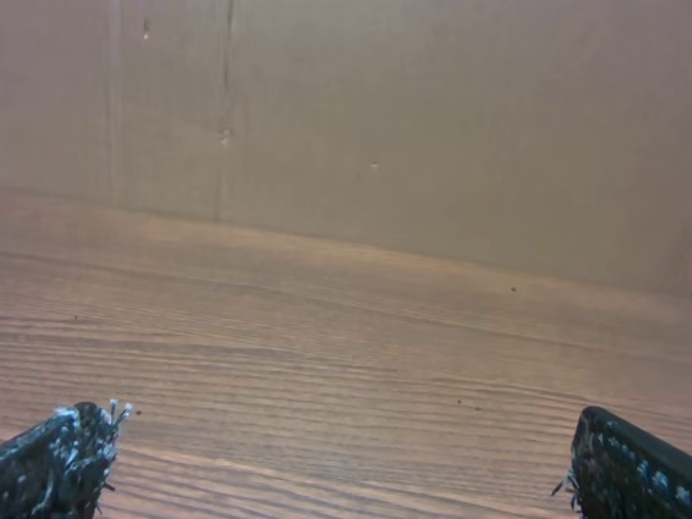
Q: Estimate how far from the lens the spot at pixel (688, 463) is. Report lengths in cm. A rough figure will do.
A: 7
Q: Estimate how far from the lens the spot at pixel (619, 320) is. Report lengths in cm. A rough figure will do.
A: 54
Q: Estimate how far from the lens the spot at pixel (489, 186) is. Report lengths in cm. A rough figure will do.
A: 60
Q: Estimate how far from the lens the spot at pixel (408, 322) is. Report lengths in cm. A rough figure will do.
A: 48
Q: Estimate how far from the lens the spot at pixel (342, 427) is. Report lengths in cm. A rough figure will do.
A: 34
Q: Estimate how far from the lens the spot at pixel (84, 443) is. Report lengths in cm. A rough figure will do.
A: 8
